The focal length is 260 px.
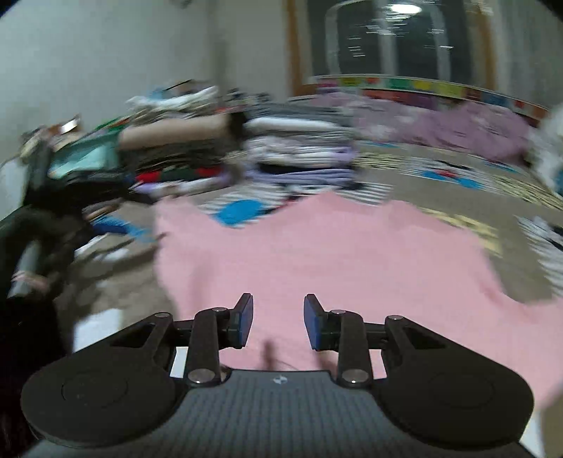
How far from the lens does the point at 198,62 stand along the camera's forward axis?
1.825 m

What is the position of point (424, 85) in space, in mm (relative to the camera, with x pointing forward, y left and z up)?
(1270, -924, 964)

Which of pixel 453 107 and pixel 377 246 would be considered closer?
pixel 377 246

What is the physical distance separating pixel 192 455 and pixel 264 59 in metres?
2.324

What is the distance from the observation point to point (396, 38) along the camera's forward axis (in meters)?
1.229

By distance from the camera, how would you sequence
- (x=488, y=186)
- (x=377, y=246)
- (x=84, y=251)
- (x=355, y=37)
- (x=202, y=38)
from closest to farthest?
(x=377, y=246) < (x=84, y=251) < (x=488, y=186) < (x=355, y=37) < (x=202, y=38)

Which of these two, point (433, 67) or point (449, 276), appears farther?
point (433, 67)

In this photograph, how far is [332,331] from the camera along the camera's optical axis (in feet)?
0.304

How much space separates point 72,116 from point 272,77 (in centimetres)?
153.1

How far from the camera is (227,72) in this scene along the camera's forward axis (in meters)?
2.029

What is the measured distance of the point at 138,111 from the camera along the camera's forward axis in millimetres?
472

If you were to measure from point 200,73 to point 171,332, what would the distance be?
94.70 inches

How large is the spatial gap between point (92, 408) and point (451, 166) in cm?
99.9

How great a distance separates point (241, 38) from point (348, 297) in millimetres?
2412

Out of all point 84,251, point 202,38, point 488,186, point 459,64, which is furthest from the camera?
point 202,38

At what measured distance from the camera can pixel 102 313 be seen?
23.4cm

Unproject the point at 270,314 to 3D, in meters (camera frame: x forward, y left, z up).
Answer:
(0.230, 0.007, -0.069)

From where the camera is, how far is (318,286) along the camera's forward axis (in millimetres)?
257

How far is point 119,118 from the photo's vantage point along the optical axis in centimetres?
138.7

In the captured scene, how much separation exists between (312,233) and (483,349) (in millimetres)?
252

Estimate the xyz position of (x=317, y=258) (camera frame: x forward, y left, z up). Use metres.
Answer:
(0.298, -0.045, -0.024)

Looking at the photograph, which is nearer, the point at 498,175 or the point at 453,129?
the point at 498,175

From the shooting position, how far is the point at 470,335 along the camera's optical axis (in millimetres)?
168
